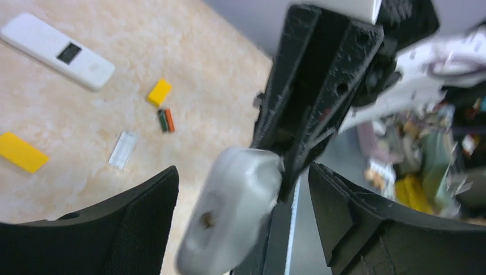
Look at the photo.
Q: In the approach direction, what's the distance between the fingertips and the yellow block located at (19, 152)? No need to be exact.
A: 9 centimetres ahead.
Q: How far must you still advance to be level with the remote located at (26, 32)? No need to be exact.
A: Roughly 25 centimetres ahead of the tips.
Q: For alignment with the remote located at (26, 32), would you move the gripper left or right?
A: Left for the remote located at (26, 32).
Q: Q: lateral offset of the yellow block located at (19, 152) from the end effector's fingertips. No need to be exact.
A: Estimate: 27 centimetres to the left.
